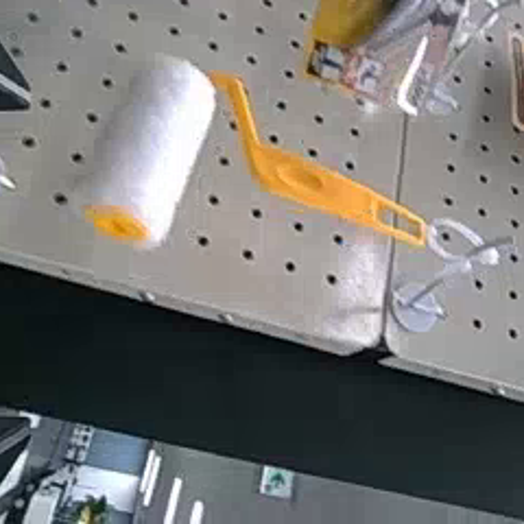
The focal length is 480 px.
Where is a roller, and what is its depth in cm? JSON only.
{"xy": [127, 193], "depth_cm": 18.2}
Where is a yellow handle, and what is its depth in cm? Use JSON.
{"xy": [291, 177], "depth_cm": 21.9}
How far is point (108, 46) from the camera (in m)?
0.32
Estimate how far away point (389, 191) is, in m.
0.34
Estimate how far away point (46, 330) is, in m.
0.30
